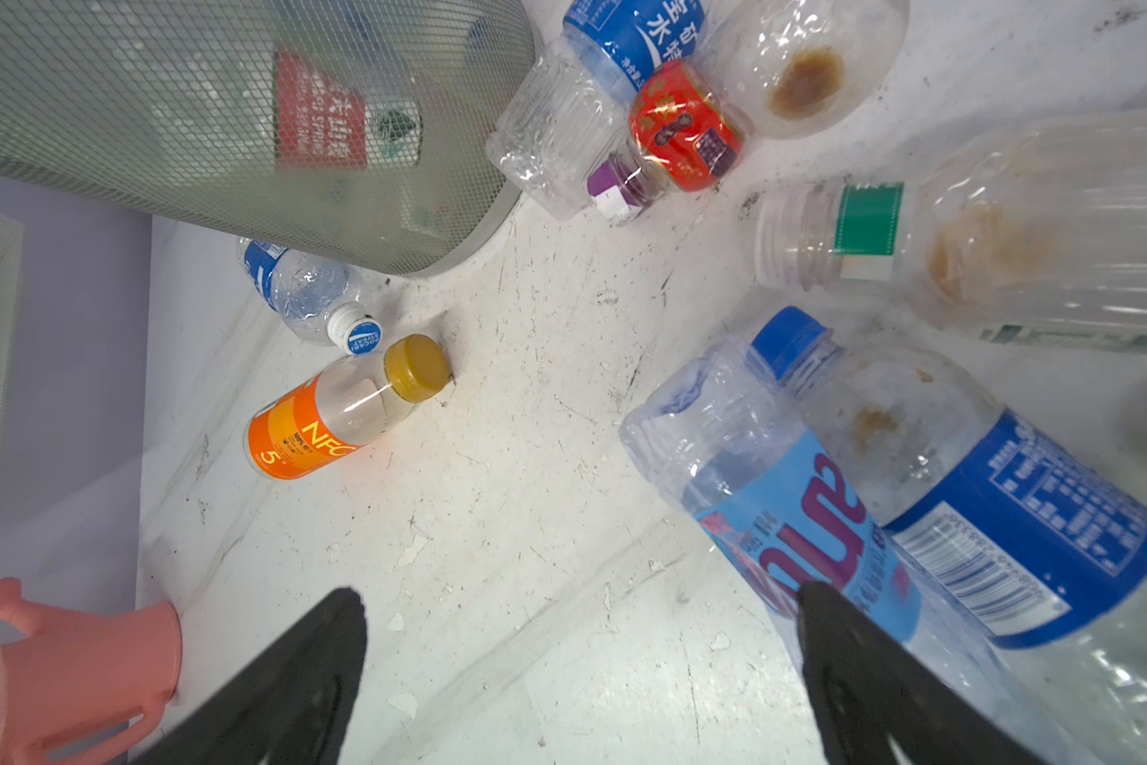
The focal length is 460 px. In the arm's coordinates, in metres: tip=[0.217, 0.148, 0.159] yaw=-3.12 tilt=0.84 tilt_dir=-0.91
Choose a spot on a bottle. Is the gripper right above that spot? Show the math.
Bottle: pixel (368, 391)
Spot straight below the gripper: (742, 506)
Error right in the image ≈ -0.229 m
Error up in the image ≈ 0.059 m
Image right, in the arm's axes = (cos(yaw), sin(yaw)) = (cos(-3.12), sin(-3.12)) = (-1.000, -0.022)
Image up, in the arm's axes = (-sin(yaw), cos(yaw)) = (0.022, -1.000)
Move = error right × image right + error up × image up = -0.229 × (-1.000, -0.022) + 0.059 × (0.022, -1.000) = (0.230, -0.054) m
New position = tip + move = (0.217, 0.148) + (0.230, -0.054) = (0.447, 0.094) m
Length of the move = √(0.230² + (-0.054)²) = 0.236 m
Lined up (within 0.02 m)? 0.236 ≥ 0.02, so no
